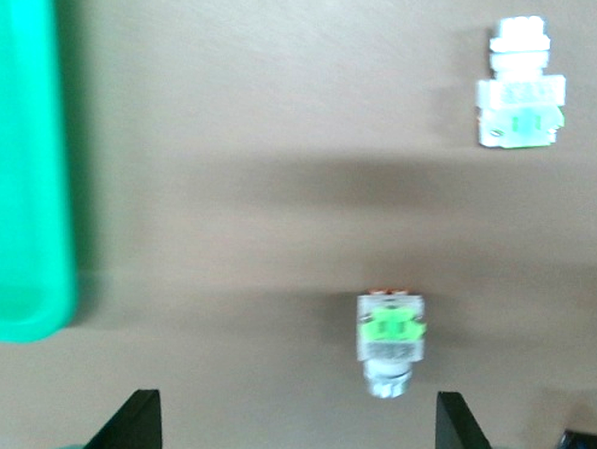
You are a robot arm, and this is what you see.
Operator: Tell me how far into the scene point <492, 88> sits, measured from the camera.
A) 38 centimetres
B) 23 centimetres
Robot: B
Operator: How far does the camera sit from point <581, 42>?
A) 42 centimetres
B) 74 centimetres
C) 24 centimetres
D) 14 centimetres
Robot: C
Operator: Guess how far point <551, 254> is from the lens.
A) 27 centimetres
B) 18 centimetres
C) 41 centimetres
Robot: A
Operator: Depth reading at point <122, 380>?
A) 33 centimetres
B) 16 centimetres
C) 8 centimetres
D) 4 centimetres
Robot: A
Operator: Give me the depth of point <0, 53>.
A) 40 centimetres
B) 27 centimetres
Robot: B
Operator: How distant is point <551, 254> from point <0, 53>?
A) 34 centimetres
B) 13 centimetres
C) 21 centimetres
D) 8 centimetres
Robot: A
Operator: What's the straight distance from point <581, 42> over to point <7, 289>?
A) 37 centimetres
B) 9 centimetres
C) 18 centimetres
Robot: A
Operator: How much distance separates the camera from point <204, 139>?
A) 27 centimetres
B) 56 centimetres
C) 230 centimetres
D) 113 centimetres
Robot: A
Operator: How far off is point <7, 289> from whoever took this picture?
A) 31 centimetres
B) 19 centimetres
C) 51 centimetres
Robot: A
